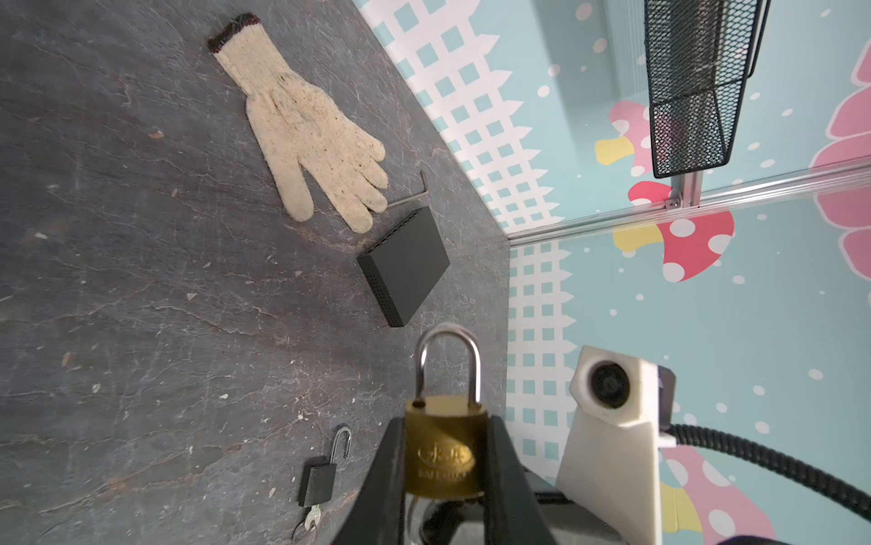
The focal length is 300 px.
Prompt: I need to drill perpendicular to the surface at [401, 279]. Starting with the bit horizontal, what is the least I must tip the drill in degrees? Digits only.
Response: 89

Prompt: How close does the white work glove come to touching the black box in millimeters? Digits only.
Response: 20

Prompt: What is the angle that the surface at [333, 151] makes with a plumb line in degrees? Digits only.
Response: 84

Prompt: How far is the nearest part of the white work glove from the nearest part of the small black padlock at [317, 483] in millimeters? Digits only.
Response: 197

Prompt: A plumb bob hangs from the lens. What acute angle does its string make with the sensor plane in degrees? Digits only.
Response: 32

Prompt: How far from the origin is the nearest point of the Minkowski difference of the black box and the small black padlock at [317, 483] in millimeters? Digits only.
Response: 120

